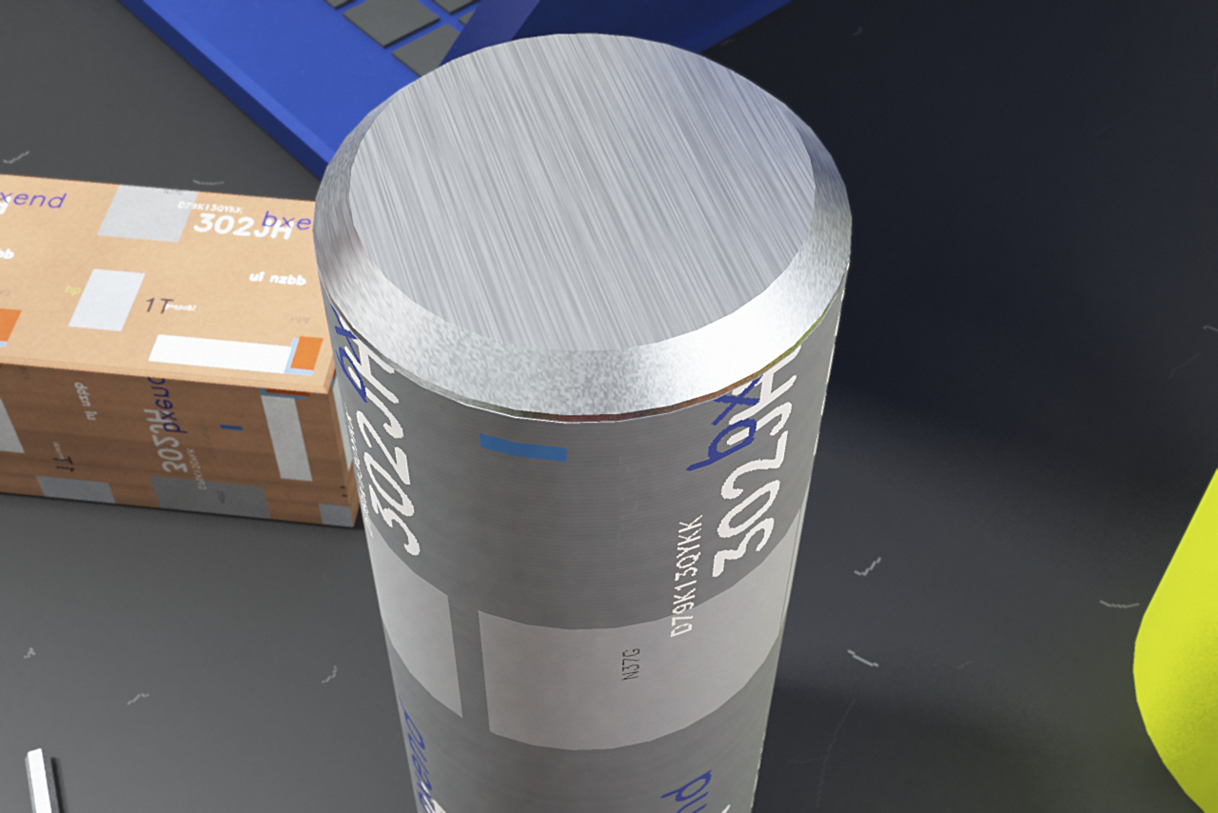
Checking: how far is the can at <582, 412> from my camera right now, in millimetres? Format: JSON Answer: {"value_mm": 140}
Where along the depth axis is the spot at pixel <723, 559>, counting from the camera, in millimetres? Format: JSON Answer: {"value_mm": 166}
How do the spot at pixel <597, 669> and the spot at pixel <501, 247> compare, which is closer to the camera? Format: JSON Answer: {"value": "spot at pixel <501, 247>"}
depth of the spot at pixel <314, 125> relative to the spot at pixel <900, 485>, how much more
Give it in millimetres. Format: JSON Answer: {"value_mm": 45}
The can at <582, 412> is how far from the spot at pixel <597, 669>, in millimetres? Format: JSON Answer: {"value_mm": 44}
